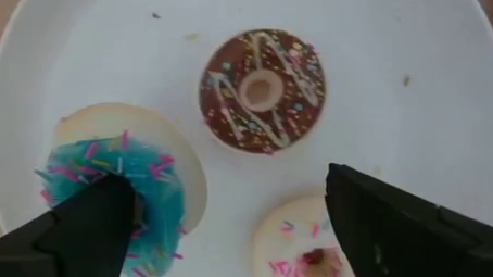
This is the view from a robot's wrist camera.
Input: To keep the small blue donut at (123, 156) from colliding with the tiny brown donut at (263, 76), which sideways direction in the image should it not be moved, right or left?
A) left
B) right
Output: B
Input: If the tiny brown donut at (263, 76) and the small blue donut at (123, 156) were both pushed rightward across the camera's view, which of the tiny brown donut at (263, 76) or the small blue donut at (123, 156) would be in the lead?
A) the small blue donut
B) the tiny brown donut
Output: B
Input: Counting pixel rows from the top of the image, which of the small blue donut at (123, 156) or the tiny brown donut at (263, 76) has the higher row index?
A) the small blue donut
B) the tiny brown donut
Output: A
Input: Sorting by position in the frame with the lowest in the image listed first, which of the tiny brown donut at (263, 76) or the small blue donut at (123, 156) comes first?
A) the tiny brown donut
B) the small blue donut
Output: B
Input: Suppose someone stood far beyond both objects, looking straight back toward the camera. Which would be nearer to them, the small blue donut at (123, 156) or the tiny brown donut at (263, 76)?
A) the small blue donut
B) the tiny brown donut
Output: B
